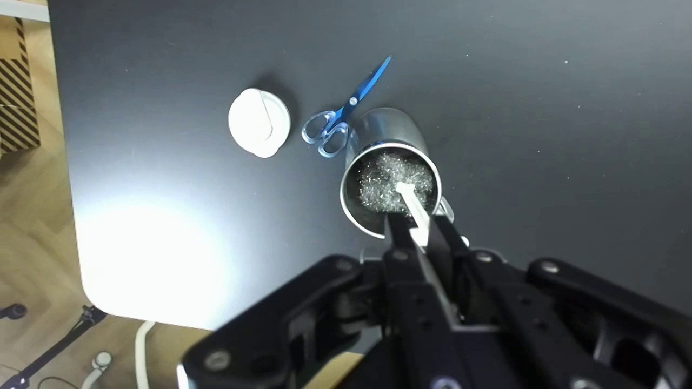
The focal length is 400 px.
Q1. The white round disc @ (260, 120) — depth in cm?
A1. Around 55.0 cm.

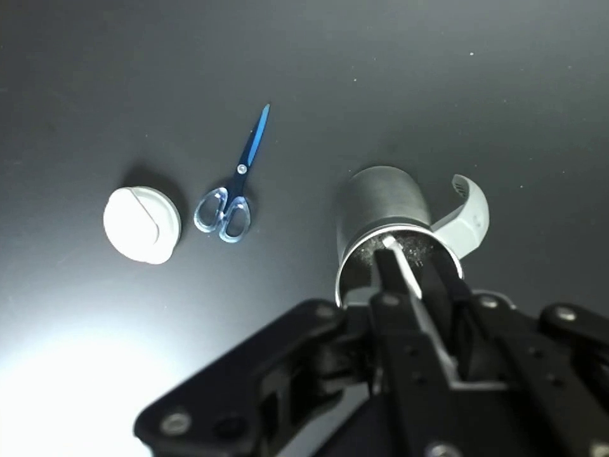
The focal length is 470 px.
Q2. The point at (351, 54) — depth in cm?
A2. Around 48.5 cm.

